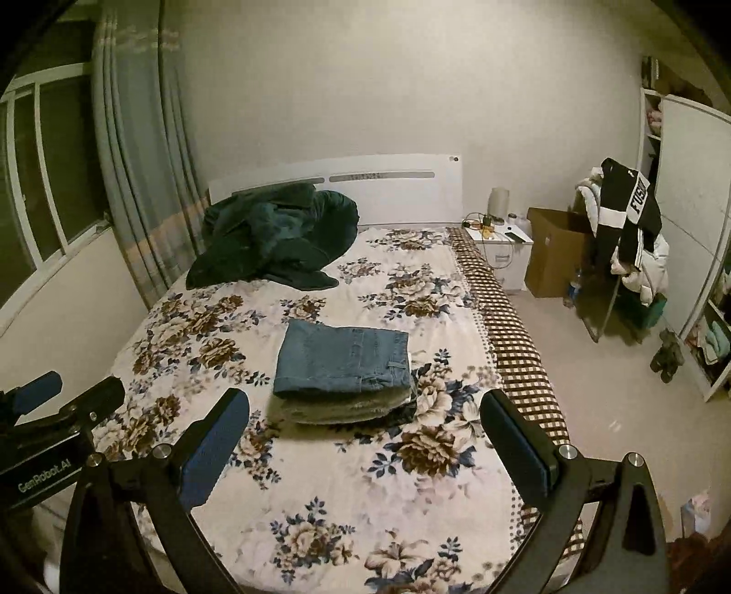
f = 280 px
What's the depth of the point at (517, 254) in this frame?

1804mm

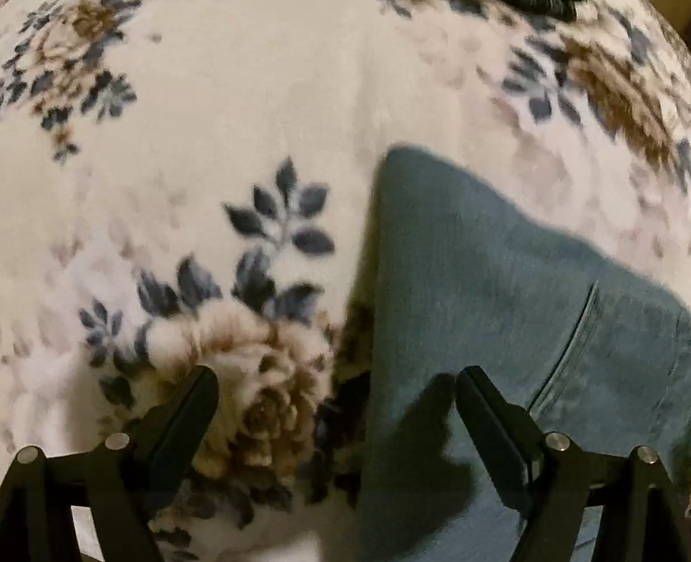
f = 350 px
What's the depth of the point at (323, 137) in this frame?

190mm

